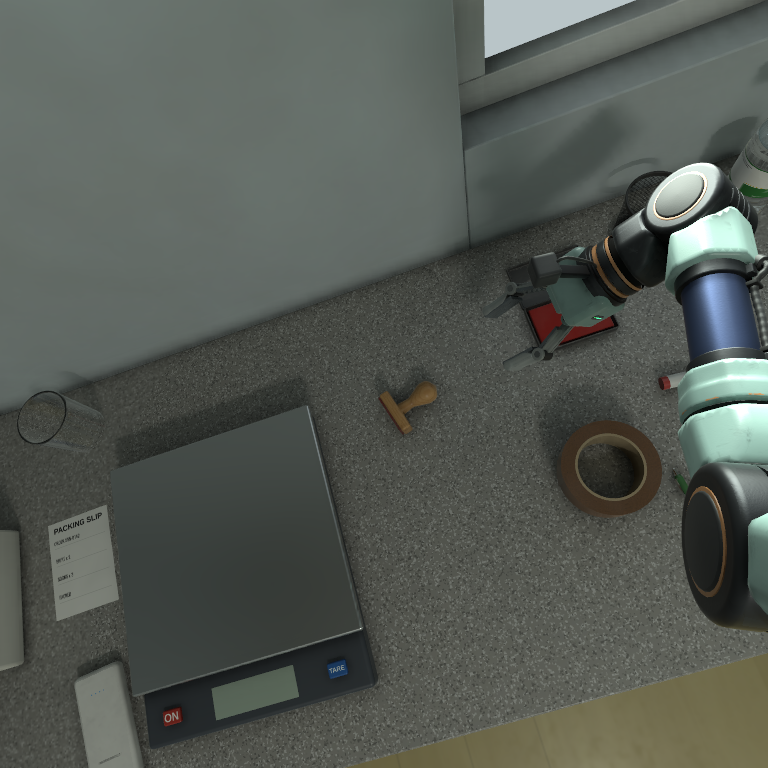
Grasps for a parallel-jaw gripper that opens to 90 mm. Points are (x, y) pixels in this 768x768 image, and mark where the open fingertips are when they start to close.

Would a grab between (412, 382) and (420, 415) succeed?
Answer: Yes

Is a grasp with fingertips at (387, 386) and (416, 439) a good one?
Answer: Yes

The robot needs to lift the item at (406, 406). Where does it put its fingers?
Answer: [[385, 418], [442, 389]]

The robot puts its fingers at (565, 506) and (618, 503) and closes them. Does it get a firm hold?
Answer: No

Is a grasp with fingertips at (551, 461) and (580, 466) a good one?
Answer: Yes

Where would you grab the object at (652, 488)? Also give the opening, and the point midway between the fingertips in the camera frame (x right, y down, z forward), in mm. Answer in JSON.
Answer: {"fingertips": [[602, 522], [611, 490]], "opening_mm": 42, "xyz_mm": [277, 152, 664]}

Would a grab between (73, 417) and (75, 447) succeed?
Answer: No

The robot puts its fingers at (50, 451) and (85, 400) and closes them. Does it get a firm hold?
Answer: Yes

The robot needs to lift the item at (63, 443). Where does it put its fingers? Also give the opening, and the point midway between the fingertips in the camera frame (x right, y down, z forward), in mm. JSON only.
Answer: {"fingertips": [[59, 455], [84, 398]], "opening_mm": 89, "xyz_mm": [-462, 63, 794]}

